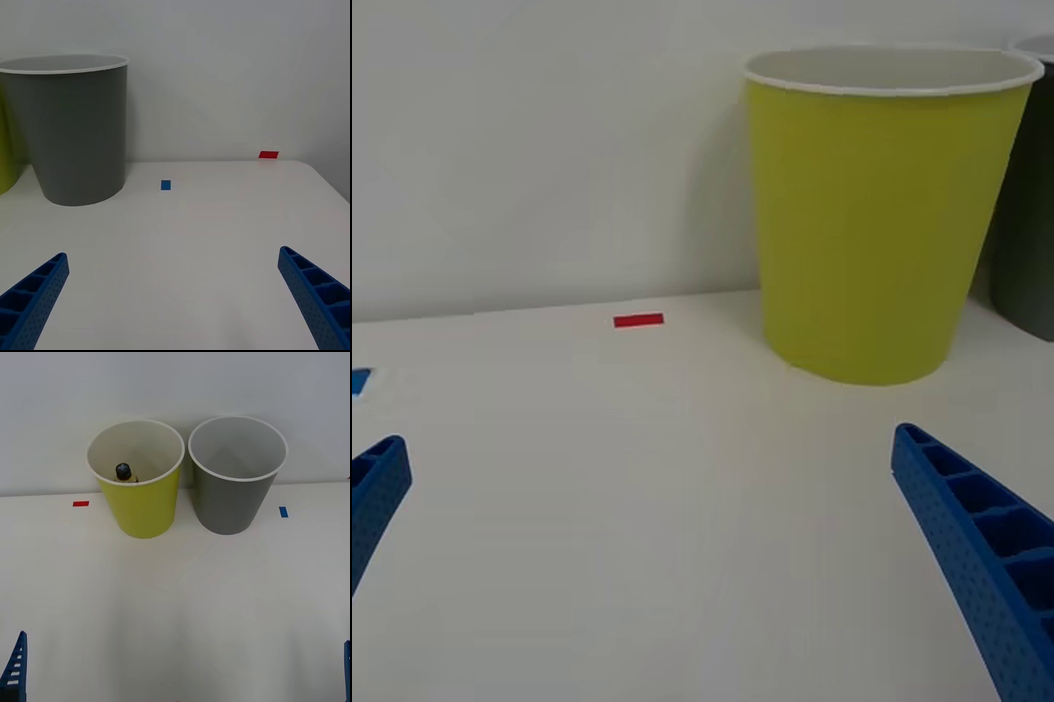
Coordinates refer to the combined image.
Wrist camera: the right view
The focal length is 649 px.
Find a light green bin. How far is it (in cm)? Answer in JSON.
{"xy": [885, 211], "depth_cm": 41.9}
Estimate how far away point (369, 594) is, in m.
0.35
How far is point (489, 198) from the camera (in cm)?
58.6
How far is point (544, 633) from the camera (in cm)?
32.2
